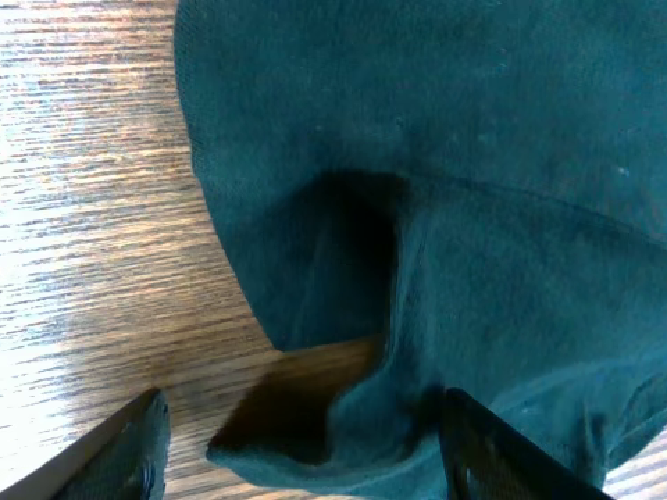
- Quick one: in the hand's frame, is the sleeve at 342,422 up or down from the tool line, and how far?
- 1.4cm down.
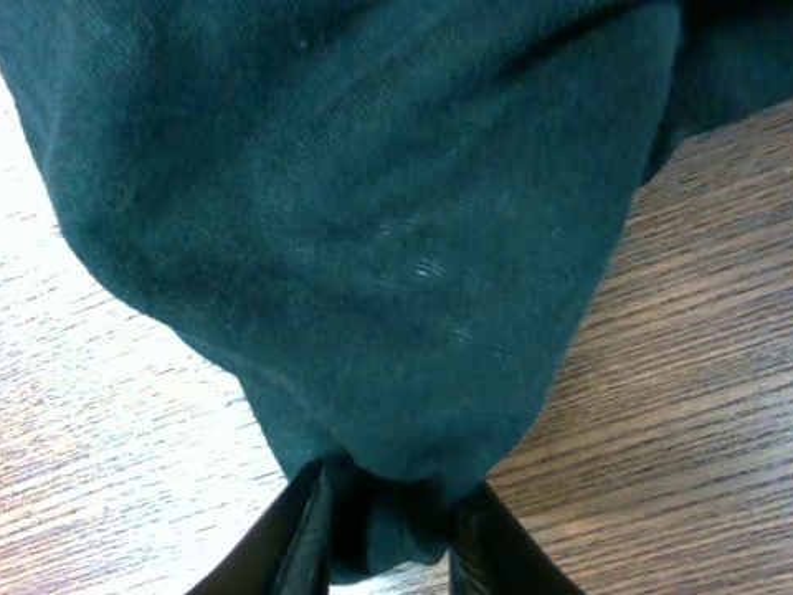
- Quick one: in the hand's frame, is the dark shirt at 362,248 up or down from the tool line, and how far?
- 4.3cm up.
